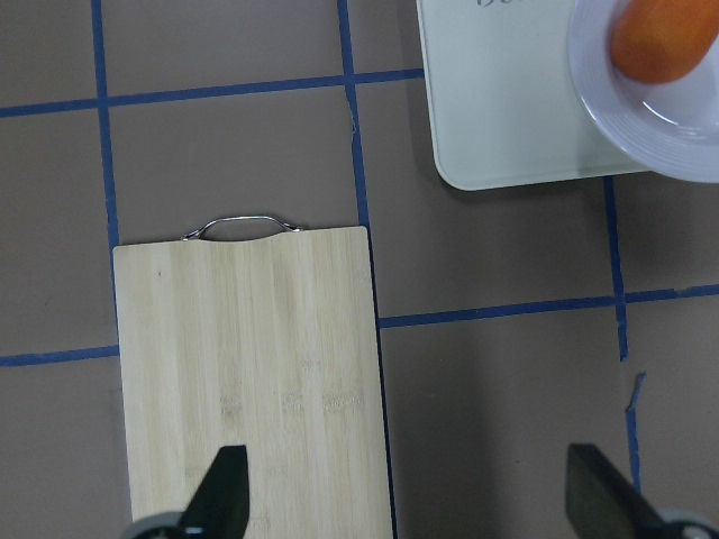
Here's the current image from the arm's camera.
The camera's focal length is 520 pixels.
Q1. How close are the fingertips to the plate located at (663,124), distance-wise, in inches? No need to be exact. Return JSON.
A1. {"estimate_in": 17}

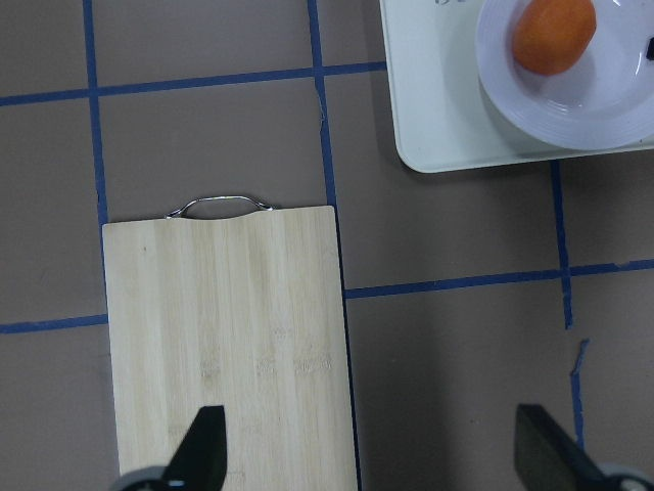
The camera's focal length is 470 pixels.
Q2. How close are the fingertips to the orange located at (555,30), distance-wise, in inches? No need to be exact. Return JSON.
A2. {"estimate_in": 17}

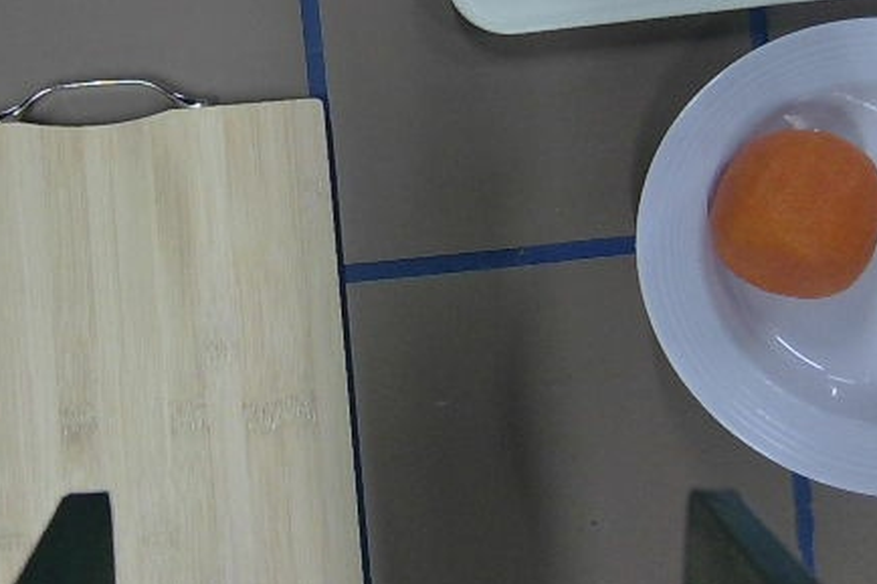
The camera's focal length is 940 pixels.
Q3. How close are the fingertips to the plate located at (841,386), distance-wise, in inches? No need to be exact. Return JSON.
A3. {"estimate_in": 17}

